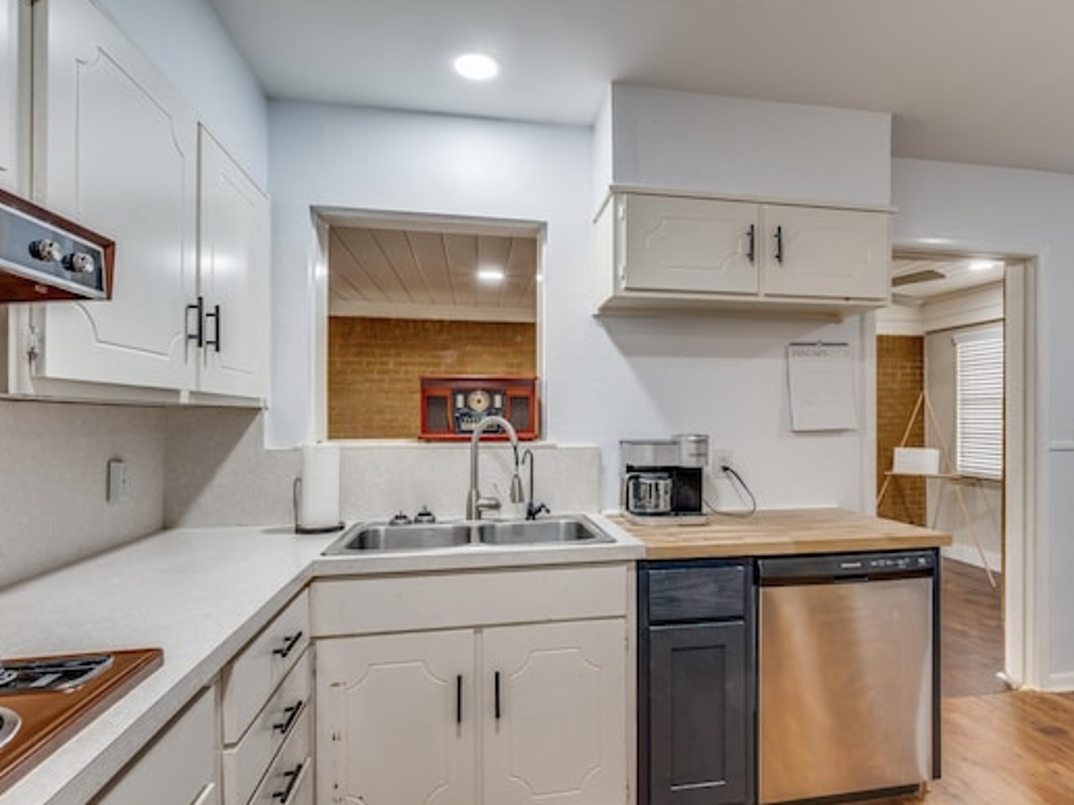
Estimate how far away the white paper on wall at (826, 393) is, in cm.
252.0
